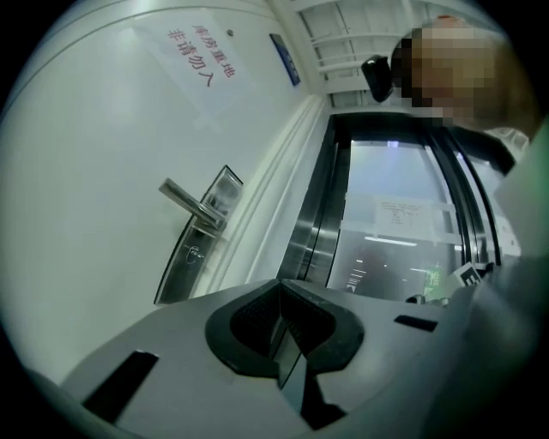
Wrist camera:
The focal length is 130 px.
What's the camera's distance to pixel column 214, row 190? Roughly is fine.

The range from the camera to pixel column 214, row 190 is 26 centimetres.

For the log: distance between pixel column 214, row 190 and the keyhole seen at column 196, row 255? Roughly is fine.

Pixel column 214, row 190 and the keyhole seen at column 196, row 255 are 14 centimetres apart.

What's the 3D distance pixel column 262, row 217 to pixel column 171, row 258? Roughly is fine.

From pixel column 262, row 217 to pixel column 171, row 258 it is 23 centimetres.

depth from camera for the keyhole seen at column 196, row 255
Roughly is fine.

The camera sees the keyhole seen at column 196, row 255 at a depth of 24 centimetres.

Range to pixel column 364, row 115? Roughly is fine.

Pixel column 364, row 115 lies at roughly 86 centimetres from the camera.

